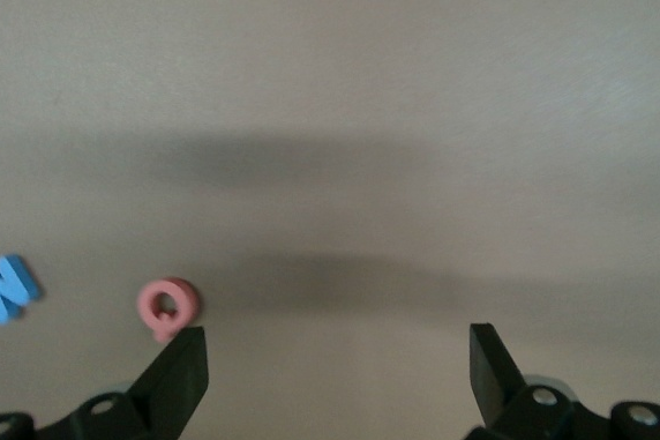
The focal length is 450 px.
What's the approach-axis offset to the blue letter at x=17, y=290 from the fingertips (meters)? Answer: 0.107 m
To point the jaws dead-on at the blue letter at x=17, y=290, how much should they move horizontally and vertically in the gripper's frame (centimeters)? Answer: left by 20.3 cm / down by 2.8 cm
